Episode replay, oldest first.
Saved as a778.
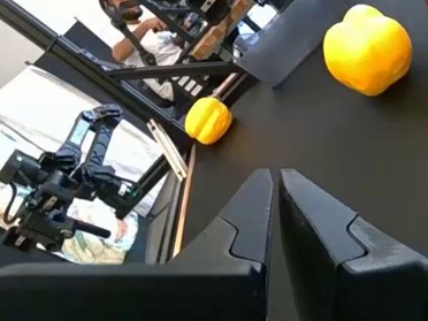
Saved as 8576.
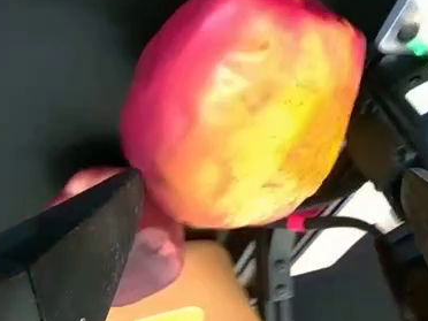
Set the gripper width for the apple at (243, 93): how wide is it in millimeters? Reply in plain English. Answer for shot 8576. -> In reality, the apple at (243, 93) is 78 millimeters wide.
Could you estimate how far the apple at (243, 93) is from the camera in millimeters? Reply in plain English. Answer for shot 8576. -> The apple at (243, 93) is at a depth of 107 millimeters.
